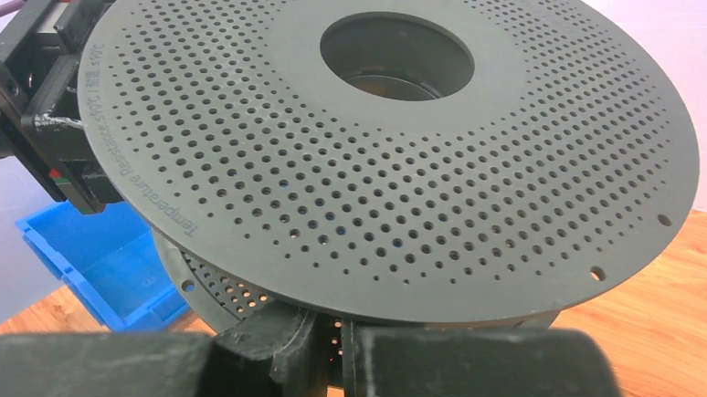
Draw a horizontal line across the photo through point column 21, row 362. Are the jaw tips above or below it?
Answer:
Above.
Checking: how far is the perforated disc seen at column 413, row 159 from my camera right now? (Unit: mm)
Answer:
103mm.
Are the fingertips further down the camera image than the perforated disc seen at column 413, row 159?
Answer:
Yes.
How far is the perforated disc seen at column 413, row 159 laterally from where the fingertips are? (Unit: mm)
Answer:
Right 21mm.
